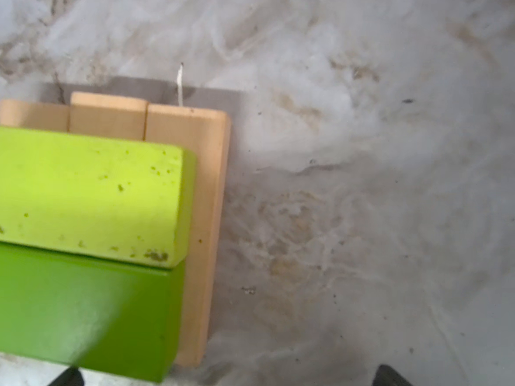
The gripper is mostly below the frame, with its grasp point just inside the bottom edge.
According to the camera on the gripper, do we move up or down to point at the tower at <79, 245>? up
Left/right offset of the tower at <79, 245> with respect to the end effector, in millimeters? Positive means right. -38
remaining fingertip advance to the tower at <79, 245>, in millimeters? 5
